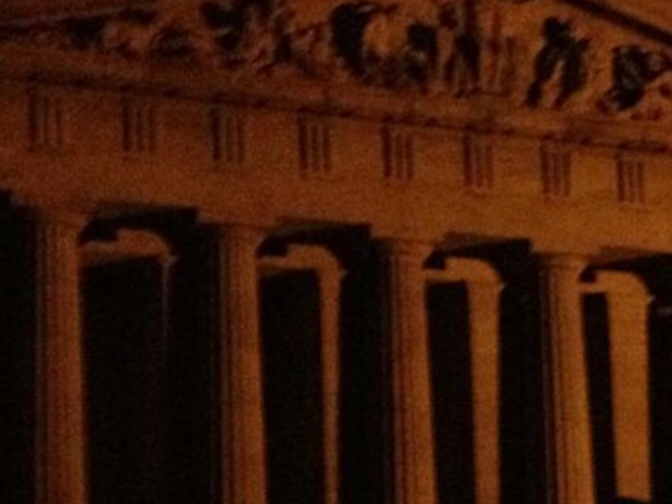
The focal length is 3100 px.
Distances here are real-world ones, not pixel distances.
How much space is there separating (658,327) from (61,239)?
9284 mm

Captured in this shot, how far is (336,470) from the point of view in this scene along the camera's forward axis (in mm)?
38819

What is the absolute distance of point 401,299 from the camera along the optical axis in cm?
3809

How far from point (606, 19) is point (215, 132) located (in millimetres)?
5724

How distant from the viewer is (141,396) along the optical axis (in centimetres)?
3808

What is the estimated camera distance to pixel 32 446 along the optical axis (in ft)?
118

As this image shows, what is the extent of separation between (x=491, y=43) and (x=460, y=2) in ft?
2.12

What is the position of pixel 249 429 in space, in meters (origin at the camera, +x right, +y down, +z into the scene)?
(-1.02, 2.11, 36.99)

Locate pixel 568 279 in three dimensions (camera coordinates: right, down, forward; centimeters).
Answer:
(295, 35, 3935)

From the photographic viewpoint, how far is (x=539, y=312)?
39.2m

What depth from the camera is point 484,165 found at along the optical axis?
128ft

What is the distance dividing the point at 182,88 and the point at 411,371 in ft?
14.7

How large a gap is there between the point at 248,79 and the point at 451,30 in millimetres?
2963

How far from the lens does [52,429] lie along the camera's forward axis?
3593 centimetres

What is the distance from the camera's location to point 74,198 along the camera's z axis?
120 ft

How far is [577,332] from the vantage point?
39.4 m

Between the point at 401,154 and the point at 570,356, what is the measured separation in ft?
11.1

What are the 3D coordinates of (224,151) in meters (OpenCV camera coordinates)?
(-1.35, -1.21, 37.50)
